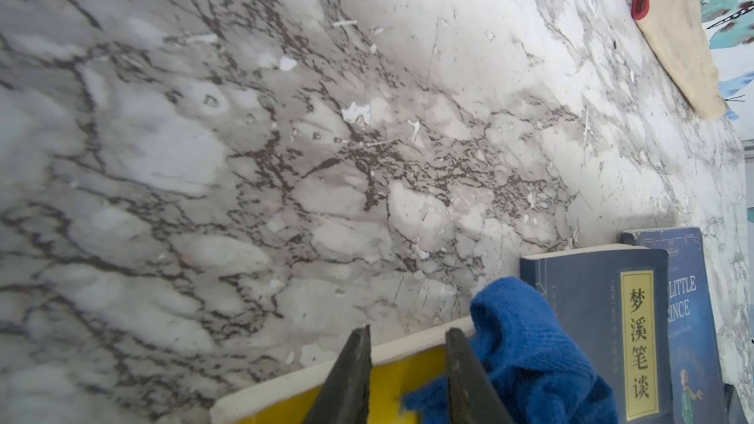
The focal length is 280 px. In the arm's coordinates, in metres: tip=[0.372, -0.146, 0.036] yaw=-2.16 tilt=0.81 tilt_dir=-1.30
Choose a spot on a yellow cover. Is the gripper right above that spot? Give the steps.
Yellow cover: pixel (400, 386)
Spot straight below the gripper: (370, 320)
Gap right in the picture ≈ 0.001 m
Gap up in the picture ≈ -0.014 m
Picture right, in the arm's axes = (cos(yaw), sin(yaw)) = (cos(-2.16), sin(-2.16)) = (-0.556, -0.831)
Picture up, in the arm's axes = (-sin(yaw), cos(yaw)) = (0.831, -0.556)
Move = gap right × picture right + gap up × picture up = 0.001 × (-0.556, -0.831) + (-0.014) × (0.831, -0.556) = (-0.012, 0.007) m
Target = tip + move = (0.372, -0.146) + (-0.012, 0.007) = (0.360, -0.139) m
Distance to move = √((-0.012)² + 0.007²) = 0.014 m
Lined up (within 0.02 m)? 0.014 < 0.02, so yes
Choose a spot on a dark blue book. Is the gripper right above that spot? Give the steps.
Dark blue book: pixel (596, 306)
Spot straight below the gripper: (370, 320)
Gap right in the picture ≈ 0.150 m
Gap up in the picture ≈ -0.015 m (as if seen from straight overhead; perspective puts the point's pixel above the landing spot)
Picture right, in the arm's axes = (cos(yaw), sin(yaw)) = (cos(-2.16), sin(-2.16)) = (-0.556, -0.831)
Picture up, in the arm's axes = (-sin(yaw), cos(yaw)) = (0.831, -0.556)
Move = gap right × picture right + gap up × picture up = 0.150 × (-0.556, -0.831) + (-0.015) × (0.831, -0.556) = (-0.096, -0.116) m
Target = tip + move = (0.372, -0.146) + (-0.096, -0.116) = (0.276, -0.262) m
Distance to move = √((-0.096)² + (-0.116)²) = 0.151 m
Lined up (within 0.02 m)? 0.151 ≥ 0.02, so no
